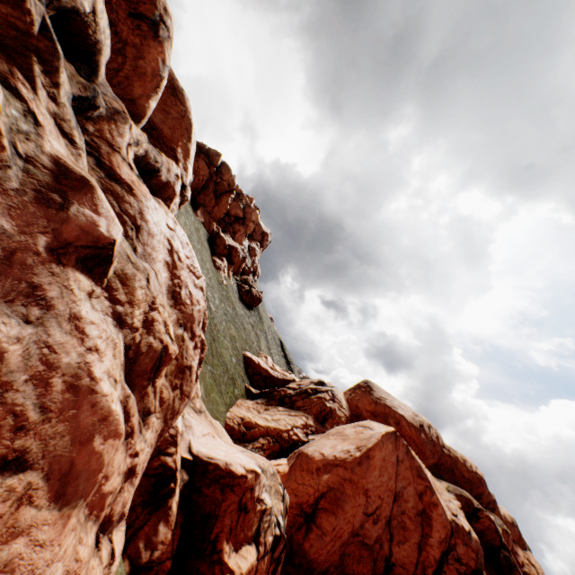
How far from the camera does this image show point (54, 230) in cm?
283

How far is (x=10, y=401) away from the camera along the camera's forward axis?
251 cm

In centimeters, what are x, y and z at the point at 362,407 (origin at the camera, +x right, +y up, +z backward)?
(979, -1566, -3753)

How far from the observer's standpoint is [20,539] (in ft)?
8.59

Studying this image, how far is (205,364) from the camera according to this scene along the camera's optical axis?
109 feet

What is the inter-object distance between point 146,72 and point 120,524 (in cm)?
819

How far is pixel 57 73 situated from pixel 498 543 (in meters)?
44.6

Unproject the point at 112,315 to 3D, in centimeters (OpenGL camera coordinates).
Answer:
(-227, -37, -374)

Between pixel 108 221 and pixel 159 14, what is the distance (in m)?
5.02

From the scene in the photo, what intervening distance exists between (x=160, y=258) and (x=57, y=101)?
243 centimetres

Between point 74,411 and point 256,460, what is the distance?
14746 mm

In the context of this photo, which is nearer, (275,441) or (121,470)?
(121,470)

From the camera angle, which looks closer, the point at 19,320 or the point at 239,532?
the point at 19,320

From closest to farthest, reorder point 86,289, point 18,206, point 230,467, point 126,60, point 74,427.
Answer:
point 18,206, point 74,427, point 86,289, point 126,60, point 230,467

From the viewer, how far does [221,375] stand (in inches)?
1414

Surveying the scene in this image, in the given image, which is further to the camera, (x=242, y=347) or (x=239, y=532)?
(x=242, y=347)

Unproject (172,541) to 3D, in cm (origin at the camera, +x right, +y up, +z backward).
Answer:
(-355, -781, -885)

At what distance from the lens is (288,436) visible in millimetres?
30625

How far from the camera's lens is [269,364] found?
171 feet

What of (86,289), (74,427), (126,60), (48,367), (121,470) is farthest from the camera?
(126,60)

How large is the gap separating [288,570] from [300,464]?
654 centimetres

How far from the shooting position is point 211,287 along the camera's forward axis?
46344 millimetres

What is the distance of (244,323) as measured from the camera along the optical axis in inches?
2190
